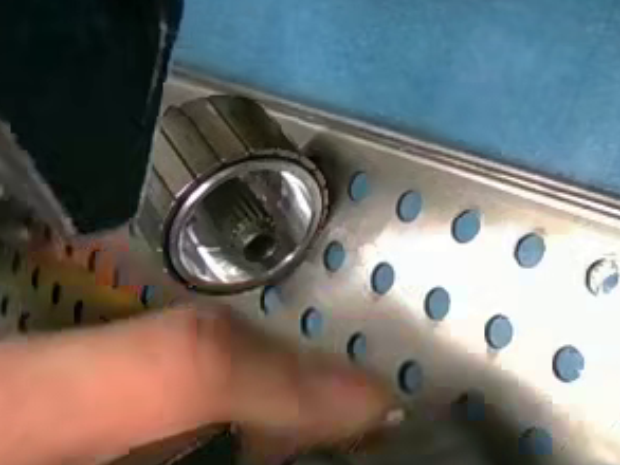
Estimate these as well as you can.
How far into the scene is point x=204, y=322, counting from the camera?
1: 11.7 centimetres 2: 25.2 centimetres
1

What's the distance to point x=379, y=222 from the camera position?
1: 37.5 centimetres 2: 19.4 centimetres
2

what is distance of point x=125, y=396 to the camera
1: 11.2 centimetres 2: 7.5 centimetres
1

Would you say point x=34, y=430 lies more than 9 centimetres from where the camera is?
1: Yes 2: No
1

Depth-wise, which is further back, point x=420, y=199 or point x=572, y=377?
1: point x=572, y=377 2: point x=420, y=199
2

